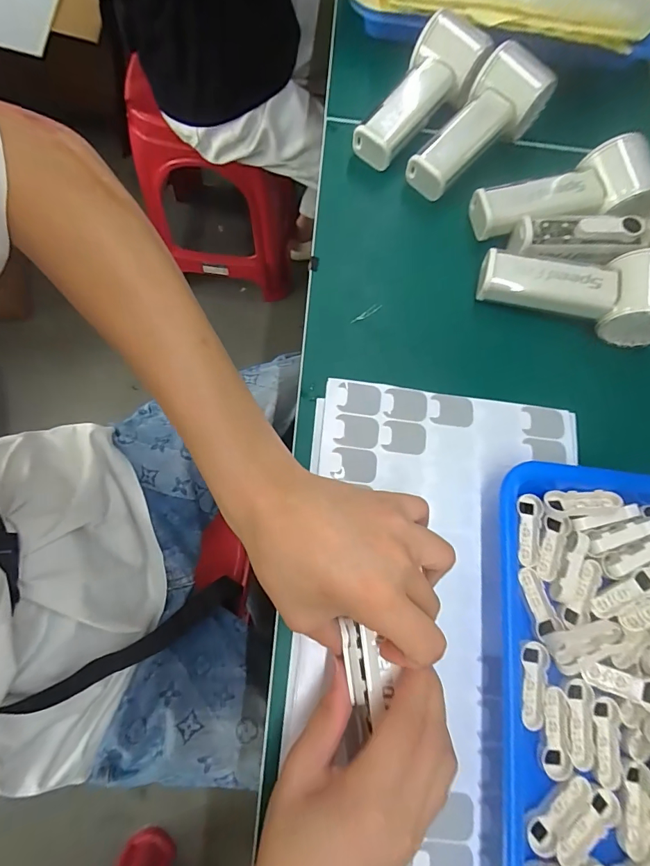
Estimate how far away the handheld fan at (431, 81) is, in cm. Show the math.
Edges: (470, 23), (372, 168)
True size ≈ 16.4 cm
Size in the image = √((470 − 372)² + (168 − 23)²) = 175 px
Focal length ≈ 420 px
Distance = focal length × true size / size in the image = 420 × 16.4 / 175 = 39.4 cm
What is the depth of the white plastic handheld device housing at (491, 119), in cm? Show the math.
Edges: (535, 56), (424, 198)
True size ≈ 16.8 cm
Size in the image = √((535 − 424)² + (198 − 56)²) = 180 px
Distance = focal length × true size / size in the image = 420 × 16.8 / 180 = 39.2 cm
